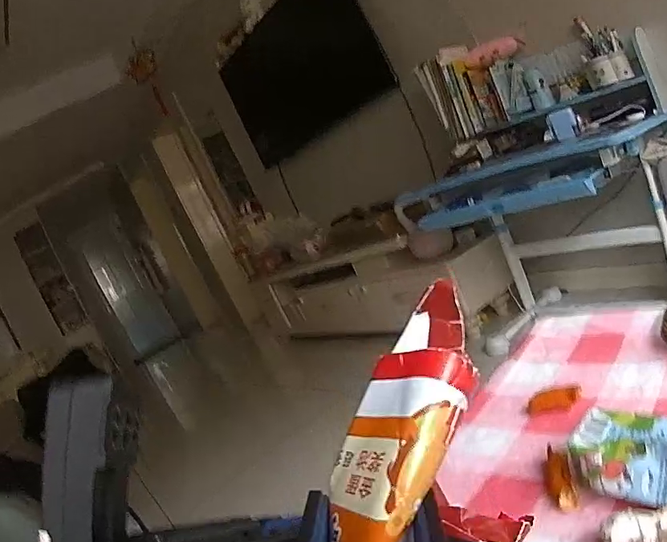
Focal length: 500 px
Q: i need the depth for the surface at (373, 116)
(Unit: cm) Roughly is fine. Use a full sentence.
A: The camera is separated from the surface at (373, 116) by 213 cm.
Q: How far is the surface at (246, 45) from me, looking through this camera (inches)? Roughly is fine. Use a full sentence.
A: The surface at (246, 45) is at a depth of 96 in.
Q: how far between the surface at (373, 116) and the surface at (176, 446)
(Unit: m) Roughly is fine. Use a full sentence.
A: The straight-line distance between the surface at (373, 116) and the surface at (176, 446) is 1.76 m.
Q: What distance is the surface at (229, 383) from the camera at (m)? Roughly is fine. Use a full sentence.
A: The z-distance from the camera to the surface at (229, 383) is 2.74 m.
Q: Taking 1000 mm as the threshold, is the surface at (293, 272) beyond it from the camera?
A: Yes
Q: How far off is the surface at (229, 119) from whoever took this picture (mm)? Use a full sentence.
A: The surface at (229, 119) appears at a camera distance of 3045 mm.
